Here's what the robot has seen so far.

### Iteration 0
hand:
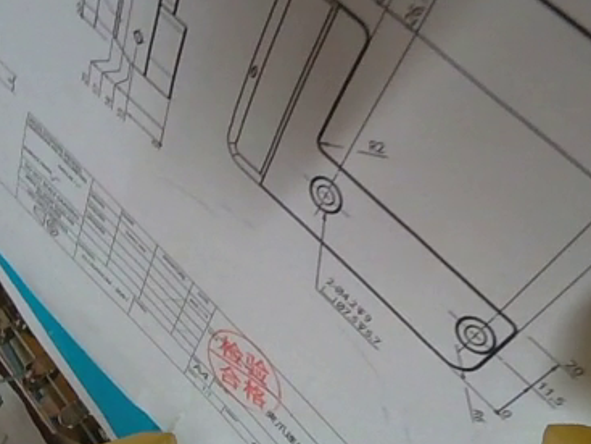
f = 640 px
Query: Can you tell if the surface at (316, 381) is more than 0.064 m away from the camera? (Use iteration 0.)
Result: Yes

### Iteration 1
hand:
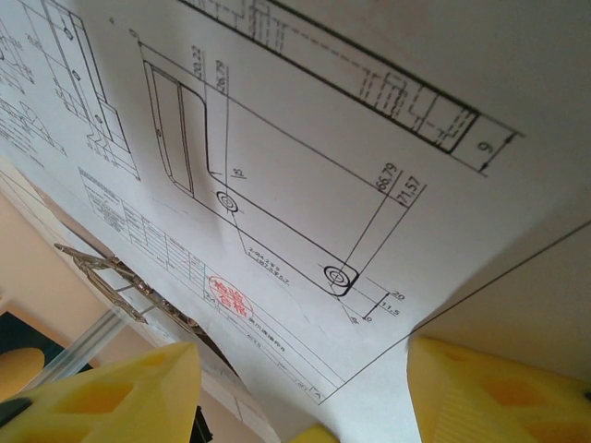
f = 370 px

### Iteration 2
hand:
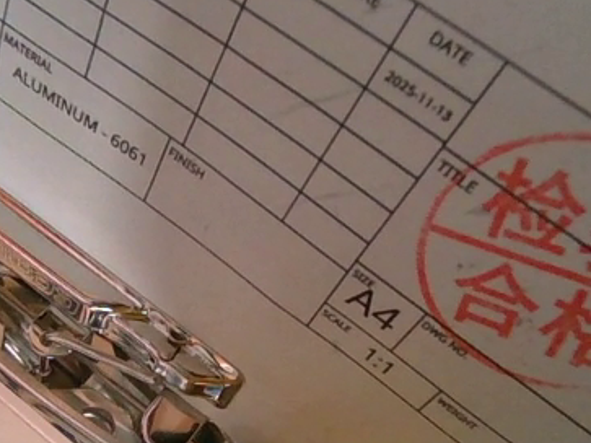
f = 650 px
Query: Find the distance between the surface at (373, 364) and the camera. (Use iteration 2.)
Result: About 0.075 m
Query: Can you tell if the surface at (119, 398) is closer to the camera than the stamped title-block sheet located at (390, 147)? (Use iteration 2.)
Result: No
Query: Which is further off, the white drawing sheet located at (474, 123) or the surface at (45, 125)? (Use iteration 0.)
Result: The surface at (45, 125)
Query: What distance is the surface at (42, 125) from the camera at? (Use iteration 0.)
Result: About 0.177 m
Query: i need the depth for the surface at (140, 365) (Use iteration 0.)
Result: About 0.197 m
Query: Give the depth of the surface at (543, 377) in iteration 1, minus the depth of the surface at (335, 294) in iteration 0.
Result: -0.060 m
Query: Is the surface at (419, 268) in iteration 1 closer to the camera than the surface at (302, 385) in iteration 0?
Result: Yes
